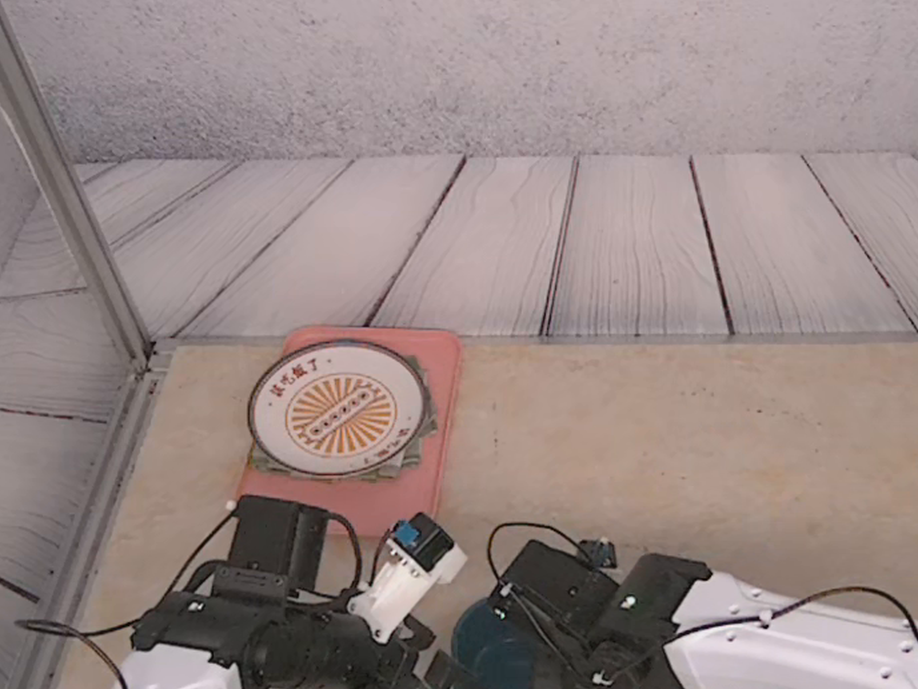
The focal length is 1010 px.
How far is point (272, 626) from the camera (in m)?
0.618
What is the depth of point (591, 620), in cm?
68.0
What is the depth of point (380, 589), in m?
0.737
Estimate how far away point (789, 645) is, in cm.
56.0
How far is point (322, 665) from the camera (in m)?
0.693
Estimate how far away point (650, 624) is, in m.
0.614
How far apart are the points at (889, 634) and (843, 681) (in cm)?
3.6
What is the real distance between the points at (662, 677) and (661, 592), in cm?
5.3
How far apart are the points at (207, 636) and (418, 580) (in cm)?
18.4
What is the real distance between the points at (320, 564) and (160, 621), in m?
0.134
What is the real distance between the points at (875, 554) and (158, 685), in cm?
73.7
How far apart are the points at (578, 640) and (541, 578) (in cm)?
4.9
